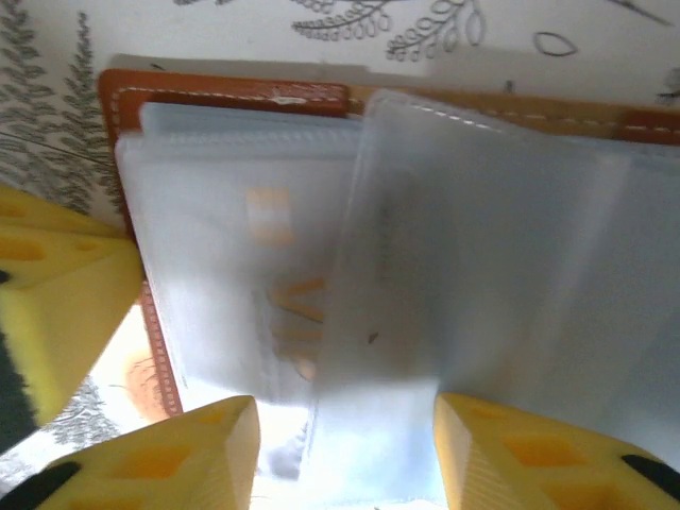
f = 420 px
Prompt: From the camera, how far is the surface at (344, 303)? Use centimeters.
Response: 8.6 cm or so.

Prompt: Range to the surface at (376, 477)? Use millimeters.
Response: Roughly 108 mm from the viewpoint.

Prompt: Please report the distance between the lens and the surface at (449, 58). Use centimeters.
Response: Around 7.1 cm.

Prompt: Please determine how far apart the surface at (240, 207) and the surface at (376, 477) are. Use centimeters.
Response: Approximately 7.8 cm.

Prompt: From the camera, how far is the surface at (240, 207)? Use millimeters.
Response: Roughly 83 mm from the viewpoint.

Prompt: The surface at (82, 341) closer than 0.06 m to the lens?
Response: No.

